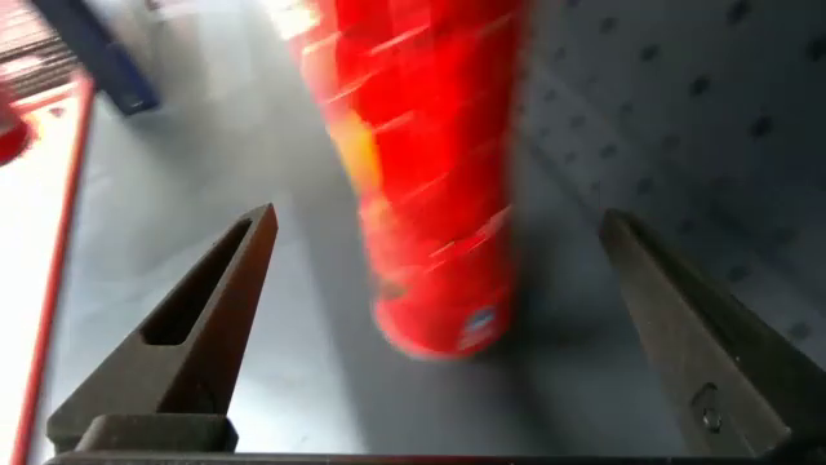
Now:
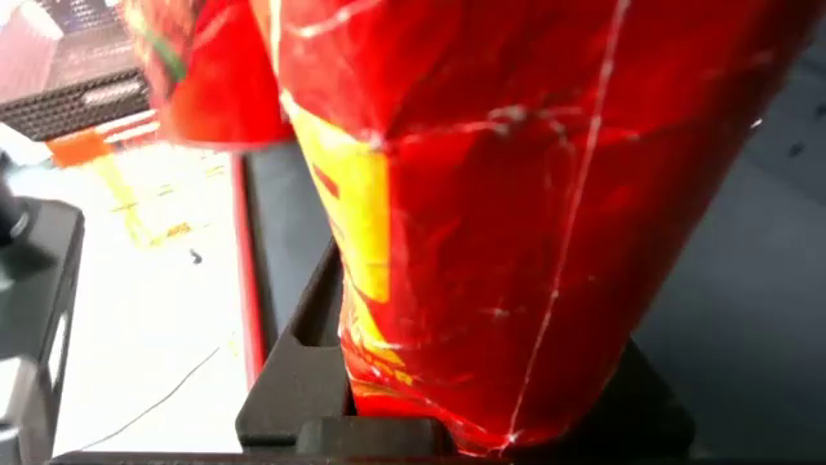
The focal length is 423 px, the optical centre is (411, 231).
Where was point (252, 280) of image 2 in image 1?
[47, 298]
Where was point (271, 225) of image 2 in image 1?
[81, 238]
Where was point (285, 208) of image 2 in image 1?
[99, 219]
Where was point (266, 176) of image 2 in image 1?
[91, 183]
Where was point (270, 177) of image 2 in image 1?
[94, 184]
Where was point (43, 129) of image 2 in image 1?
out of view
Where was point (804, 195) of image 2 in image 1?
[578, 200]
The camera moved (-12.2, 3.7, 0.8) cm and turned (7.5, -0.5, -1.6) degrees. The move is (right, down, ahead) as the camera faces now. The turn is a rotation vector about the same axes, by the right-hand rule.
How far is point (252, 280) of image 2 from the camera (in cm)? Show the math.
Same point in image 1: (47, 298)
Lens distortion: small
Corrected for the turn = (47, 298) rotated by (-7.5, 0.5, 1.6) degrees = (41, 345)
Shift in x = 41 − 252 = -211 px
Pixels from centre = 41 − 411 = -370 px
Depth = (focal length × move right − pixels from centre × move ahead) / shift = (423 × (-12.2) − (-370) × 0.8) / (-211) = (-5160.6 − (-296)) / (-211) = -4864.6 / (-211) = 23.1 cm
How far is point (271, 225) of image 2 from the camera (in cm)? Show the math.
Same point in image 1: (81, 238)
Lens distortion: small
Corrected for the turn = (81, 238) rotated by (-7.5, 0.5, 1.6) degrees = (83, 284)
Shift in x = 83 − 271 = -188 px
Pixels from centre = 83 − 411 = -328 px
Depth = (focal length × move right − pixels from centre × move ahead) / shift = (423 × (-12.2) − (-328) × 0.8) / (-188) = (-5160.6 − (-262.4)) / (-188) = -4898.2 / (-188) = 26.1 cm
